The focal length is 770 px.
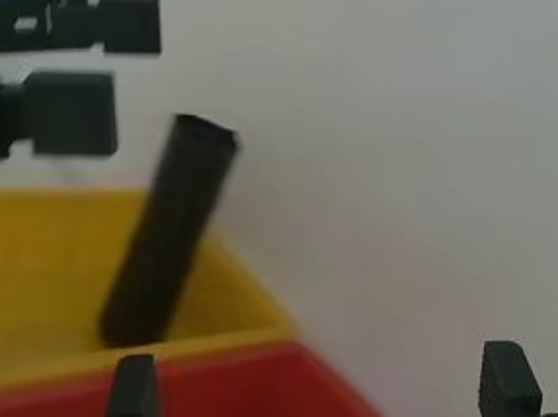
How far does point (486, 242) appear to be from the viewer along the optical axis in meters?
0.408

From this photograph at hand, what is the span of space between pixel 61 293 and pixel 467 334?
286 millimetres

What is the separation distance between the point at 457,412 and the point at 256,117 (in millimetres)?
237

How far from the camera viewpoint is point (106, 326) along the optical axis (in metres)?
0.509

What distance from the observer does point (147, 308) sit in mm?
489

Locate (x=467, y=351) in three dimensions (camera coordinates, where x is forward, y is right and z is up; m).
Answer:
(0.415, 0.102, -0.078)

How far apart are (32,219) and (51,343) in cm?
8.4

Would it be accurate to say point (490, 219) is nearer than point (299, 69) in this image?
Yes

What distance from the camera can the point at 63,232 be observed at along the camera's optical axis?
53.3 centimetres

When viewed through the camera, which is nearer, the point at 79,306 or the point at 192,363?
the point at 192,363

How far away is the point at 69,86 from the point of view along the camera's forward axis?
0.576 feet

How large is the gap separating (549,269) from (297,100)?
7.94 inches

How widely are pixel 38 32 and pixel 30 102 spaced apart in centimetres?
6.5

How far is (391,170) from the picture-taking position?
0.452 meters

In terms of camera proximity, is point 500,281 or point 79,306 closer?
point 500,281

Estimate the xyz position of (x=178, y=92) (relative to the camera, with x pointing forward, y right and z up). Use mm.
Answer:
(593, -77, 89)

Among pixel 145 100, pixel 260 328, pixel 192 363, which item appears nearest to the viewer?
pixel 192 363

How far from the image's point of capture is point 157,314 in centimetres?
49.3

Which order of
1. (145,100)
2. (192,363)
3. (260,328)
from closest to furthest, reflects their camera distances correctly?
(192,363)
(260,328)
(145,100)

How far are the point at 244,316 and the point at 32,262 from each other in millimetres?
152

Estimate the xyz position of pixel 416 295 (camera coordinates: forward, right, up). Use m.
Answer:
(0.439, 0.079, -0.050)

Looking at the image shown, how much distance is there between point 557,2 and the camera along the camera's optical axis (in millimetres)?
375

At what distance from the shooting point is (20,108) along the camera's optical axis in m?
0.177
